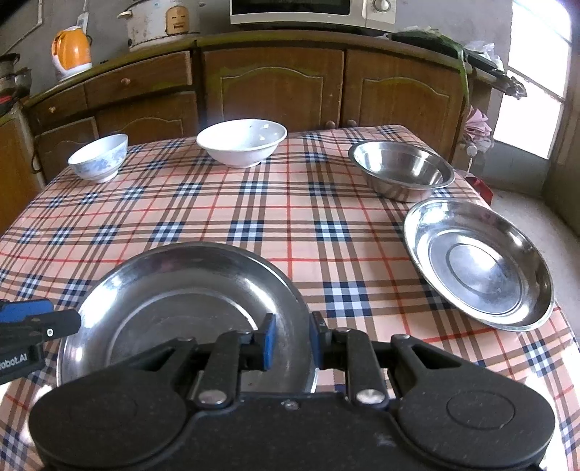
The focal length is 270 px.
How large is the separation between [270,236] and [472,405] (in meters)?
0.27

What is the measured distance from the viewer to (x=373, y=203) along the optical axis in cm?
36.0

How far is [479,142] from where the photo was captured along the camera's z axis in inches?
30.91

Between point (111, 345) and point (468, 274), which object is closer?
point (111, 345)

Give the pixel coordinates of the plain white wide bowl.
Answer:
(241, 143)

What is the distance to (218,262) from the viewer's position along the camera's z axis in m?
0.21

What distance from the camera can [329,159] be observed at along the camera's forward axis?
454 millimetres

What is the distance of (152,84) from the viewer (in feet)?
1.83

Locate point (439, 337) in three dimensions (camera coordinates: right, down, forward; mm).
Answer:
(132, 74, 206)

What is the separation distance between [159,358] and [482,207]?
1.305 feet

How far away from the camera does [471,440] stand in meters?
0.03

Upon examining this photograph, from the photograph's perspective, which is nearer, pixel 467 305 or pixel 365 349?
pixel 365 349

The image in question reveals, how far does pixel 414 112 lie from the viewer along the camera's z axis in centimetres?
62.8

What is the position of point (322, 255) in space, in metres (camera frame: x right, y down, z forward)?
(0.032, 0.002, 0.279)

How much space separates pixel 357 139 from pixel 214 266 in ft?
1.51

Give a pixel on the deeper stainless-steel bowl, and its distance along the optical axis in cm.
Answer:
(401, 170), 40.9 cm

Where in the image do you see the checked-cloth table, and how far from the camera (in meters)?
[254,217], 0.327 meters

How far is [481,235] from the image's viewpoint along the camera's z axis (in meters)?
0.30

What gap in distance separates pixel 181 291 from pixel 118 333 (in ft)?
0.21

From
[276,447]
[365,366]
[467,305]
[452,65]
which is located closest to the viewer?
[276,447]
